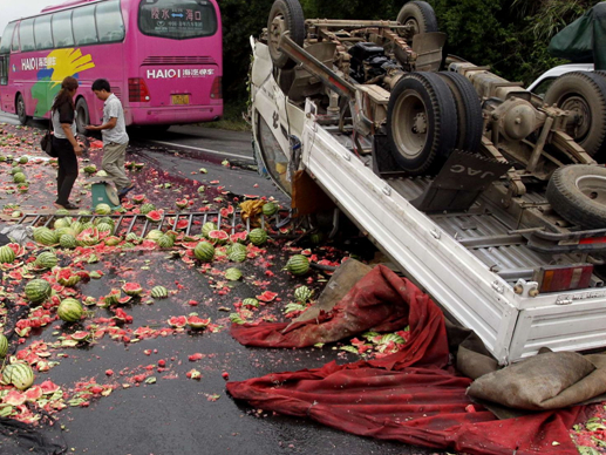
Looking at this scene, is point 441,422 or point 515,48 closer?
point 441,422

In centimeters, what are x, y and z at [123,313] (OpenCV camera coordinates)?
(-176, 84, 608)

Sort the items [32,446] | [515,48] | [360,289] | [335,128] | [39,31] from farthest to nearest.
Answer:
[39,31], [515,48], [335,128], [360,289], [32,446]

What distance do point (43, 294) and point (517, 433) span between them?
4.44 m

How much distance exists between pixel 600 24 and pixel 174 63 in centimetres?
1108

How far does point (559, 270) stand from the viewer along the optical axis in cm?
471

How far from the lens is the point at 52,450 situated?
157 inches

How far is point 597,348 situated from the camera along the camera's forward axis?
5.11 metres

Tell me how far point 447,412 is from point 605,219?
2060 millimetres

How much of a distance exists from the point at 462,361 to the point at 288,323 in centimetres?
167

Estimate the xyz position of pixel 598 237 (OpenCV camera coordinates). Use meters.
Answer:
(2.23, 0.07, 5.02)

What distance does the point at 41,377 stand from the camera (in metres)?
4.98

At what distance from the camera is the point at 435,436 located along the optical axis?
4.18m

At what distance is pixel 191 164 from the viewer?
14673mm

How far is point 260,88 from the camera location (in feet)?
31.3

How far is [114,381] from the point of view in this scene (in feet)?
16.2

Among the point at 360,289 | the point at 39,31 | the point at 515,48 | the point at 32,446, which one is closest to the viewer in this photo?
the point at 32,446

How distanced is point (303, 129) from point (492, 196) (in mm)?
2470

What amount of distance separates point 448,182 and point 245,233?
11.3 feet

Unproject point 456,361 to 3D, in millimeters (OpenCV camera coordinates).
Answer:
(1198, 1055, 5145)

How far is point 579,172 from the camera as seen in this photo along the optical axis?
19.0ft

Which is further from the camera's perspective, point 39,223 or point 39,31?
point 39,31

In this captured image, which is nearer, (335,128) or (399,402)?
(399,402)
